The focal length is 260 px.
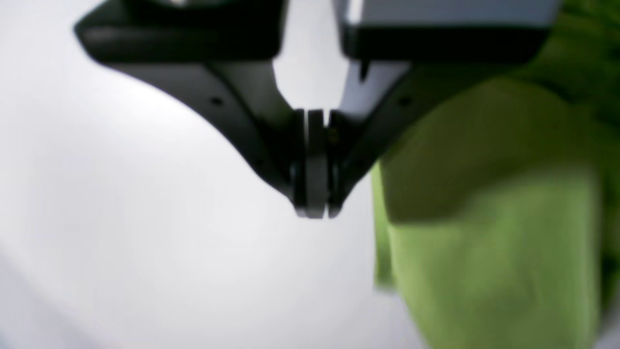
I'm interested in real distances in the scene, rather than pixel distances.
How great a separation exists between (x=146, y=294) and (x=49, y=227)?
108 millimetres

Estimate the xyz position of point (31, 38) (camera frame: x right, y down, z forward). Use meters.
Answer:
(-0.231, -0.113, 0.205)

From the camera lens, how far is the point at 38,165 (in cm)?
22.0

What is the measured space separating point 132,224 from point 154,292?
0.058 metres

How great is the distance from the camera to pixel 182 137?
0.636 ft

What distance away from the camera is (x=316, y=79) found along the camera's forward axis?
0.563 feet

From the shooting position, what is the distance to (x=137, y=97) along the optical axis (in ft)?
0.643

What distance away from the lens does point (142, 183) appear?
8.05 inches

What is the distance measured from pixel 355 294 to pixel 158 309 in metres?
0.162

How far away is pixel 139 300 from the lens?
0.218 m

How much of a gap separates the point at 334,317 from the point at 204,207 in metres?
0.126

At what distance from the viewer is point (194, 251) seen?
0.203 m

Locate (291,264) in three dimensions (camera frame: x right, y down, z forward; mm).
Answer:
(-14, 66, 190)

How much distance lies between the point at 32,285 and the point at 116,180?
155 mm

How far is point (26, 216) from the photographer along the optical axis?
0.230 metres

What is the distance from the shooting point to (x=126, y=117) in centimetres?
20.0

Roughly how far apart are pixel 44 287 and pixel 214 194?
0.202m

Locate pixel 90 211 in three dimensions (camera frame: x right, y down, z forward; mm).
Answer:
(-181, 30, 216)
